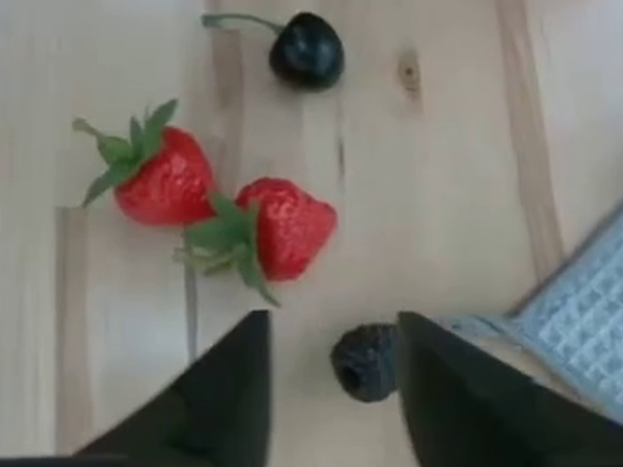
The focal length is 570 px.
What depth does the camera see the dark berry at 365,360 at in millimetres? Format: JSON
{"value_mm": 176}

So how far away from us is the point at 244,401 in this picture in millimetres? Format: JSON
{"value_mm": 69}

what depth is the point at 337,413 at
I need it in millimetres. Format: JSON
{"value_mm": 186}

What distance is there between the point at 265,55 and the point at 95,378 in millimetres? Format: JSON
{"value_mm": 126}

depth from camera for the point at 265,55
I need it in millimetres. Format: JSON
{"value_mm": 207}

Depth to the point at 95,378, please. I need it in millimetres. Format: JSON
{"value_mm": 182}

